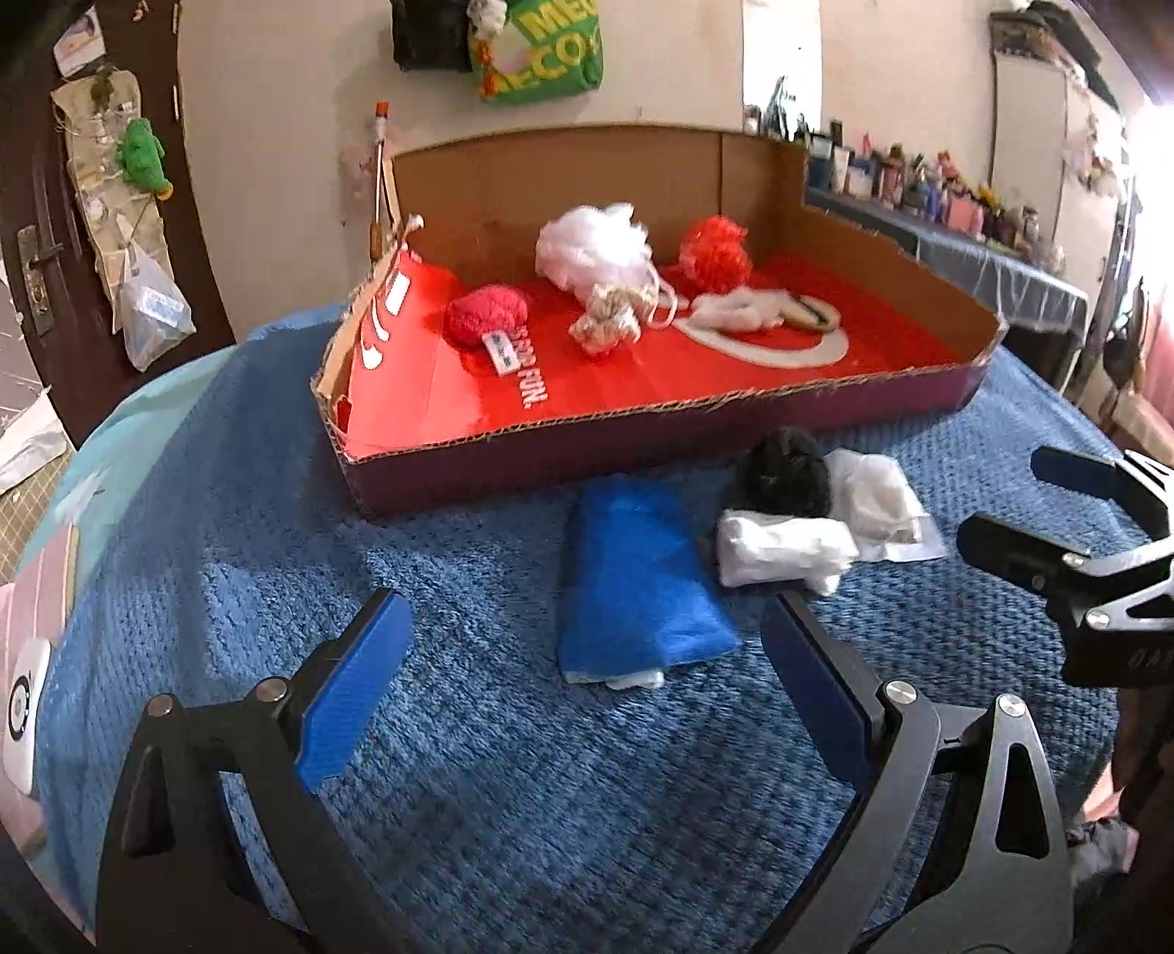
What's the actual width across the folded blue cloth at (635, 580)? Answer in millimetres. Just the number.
52
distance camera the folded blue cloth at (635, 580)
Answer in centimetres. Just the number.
13.8
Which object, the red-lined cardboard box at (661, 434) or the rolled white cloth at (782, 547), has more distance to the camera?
red-lined cardboard box
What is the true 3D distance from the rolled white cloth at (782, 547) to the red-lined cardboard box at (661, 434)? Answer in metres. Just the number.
0.061
